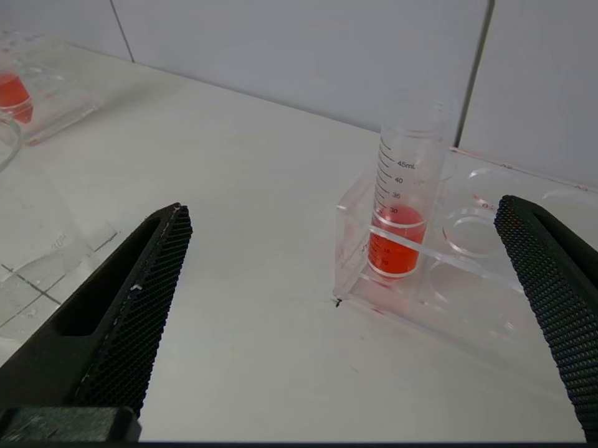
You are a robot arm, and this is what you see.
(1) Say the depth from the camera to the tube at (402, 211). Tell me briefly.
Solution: The depth is 18.4 centimeters.
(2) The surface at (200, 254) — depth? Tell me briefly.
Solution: Estimated at 27.6 centimeters.
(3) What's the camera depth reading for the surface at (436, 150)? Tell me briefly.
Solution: Its depth is about 16.4 centimeters.
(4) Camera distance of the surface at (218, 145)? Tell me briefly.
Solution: 36.6 centimeters or so.
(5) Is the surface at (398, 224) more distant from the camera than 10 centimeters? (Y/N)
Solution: Y
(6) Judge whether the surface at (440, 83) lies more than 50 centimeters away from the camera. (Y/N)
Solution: N
